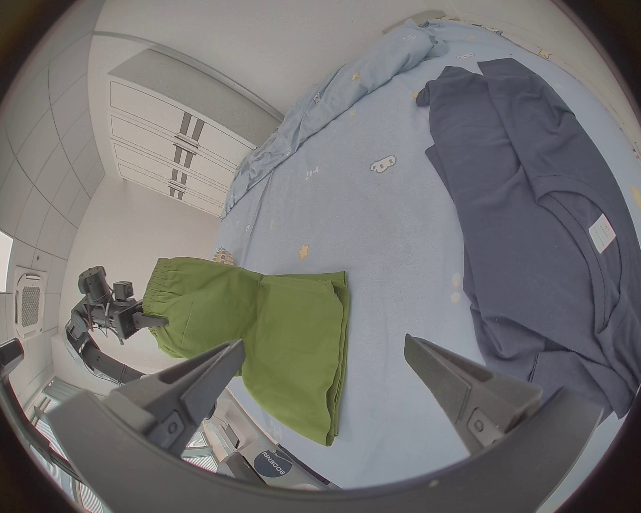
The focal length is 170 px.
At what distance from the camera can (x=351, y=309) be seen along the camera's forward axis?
0.810 feet

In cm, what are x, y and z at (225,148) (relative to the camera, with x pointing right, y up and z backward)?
(-79.7, 92.6, -121.0)

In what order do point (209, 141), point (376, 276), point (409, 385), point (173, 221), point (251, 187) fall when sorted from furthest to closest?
point (173, 221) → point (209, 141) → point (251, 187) → point (376, 276) → point (409, 385)

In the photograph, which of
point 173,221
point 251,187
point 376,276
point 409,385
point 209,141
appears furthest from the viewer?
point 173,221

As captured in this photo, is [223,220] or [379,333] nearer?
[379,333]

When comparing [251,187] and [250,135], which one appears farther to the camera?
[250,135]

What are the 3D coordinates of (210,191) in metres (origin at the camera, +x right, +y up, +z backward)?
(-1.316, 0.793, -1.793)

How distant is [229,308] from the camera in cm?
32.3

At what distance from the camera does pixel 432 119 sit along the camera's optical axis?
8.61 inches

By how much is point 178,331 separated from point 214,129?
1.471 m

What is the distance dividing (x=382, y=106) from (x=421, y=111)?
0.438ft

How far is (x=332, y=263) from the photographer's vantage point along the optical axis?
11.97 inches

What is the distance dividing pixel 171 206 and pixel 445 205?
119.73 inches

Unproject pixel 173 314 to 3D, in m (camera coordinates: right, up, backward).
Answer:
(-0.264, -0.103, -0.247)

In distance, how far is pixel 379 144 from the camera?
1.001 ft

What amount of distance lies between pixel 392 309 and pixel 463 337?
0.090m

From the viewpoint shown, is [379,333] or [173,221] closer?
[379,333]

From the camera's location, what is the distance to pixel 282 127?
0.707m

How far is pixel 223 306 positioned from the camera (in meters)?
0.314

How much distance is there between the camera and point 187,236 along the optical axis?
2252 millimetres

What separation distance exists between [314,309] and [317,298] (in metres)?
0.019

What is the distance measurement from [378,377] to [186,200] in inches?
109.09

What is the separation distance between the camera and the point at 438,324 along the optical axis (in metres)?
0.160
